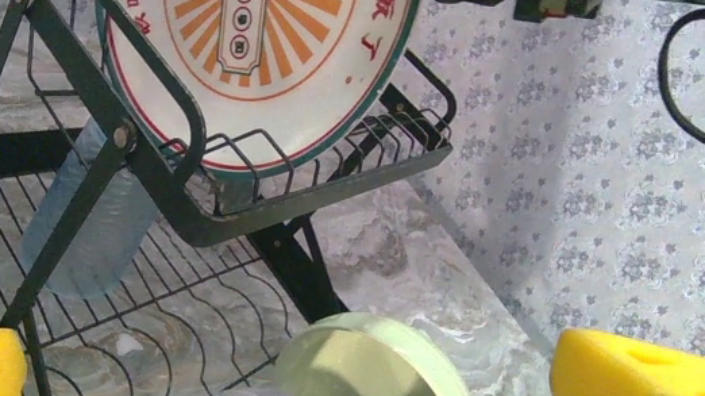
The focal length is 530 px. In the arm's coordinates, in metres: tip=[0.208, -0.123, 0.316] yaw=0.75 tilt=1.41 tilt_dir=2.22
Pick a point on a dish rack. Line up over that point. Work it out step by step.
Dish rack: pixel (228, 277)
Spot straight below the gripper: below the picture
Error right in the picture ≈ 0.116 m
Error up in the picture ≈ 0.298 m
Picture right, in the arm's axes = (cos(yaw), sin(yaw)) = (cos(0.75), sin(0.75)) = (0.732, 0.682)
Picture up, in the arm's axes = (-sin(yaw), cos(yaw)) = (-0.682, 0.732)
Move = error right * picture right + error up * picture up = 0.116 * (0.732, 0.682) + 0.298 * (-0.682, 0.732) = (-0.118, 0.297) m
Goal = tip + move = (0.208, -0.123) + (-0.118, 0.297) = (0.090, 0.174) m
Distance to move = sqrt((-0.118)^2 + 0.297^2) = 0.320 m
Already lined up (within 0.02 m)? 0.320 >= 0.02, so no
